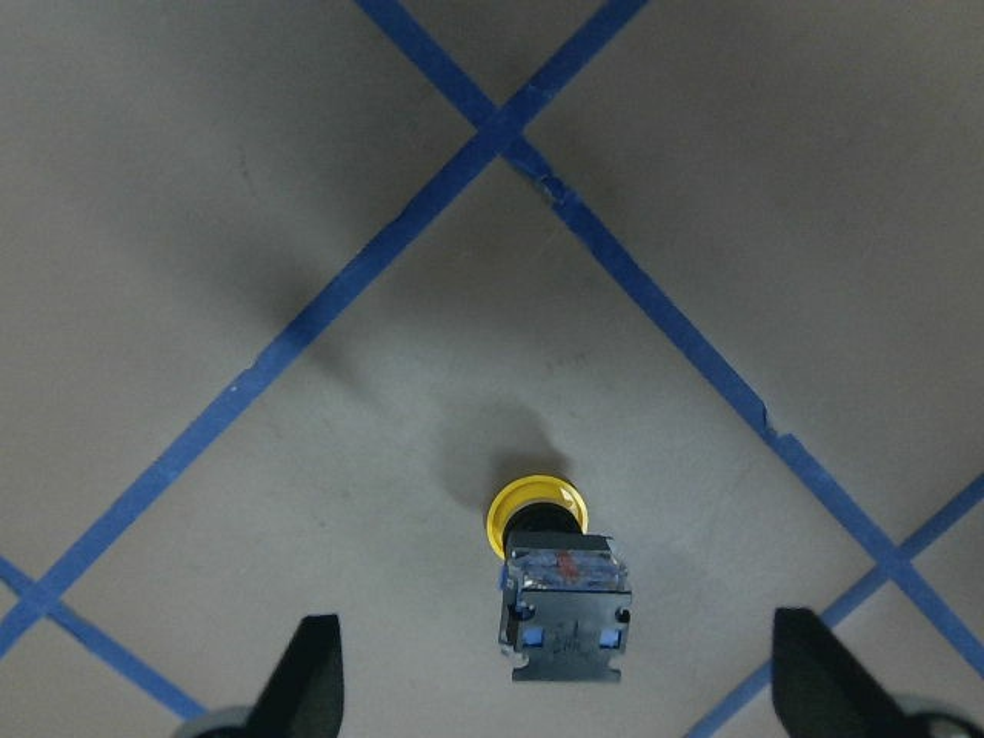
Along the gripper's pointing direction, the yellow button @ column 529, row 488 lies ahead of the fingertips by 94 mm.
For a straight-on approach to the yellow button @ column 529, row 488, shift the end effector 1 mm to the left and 6 mm up.
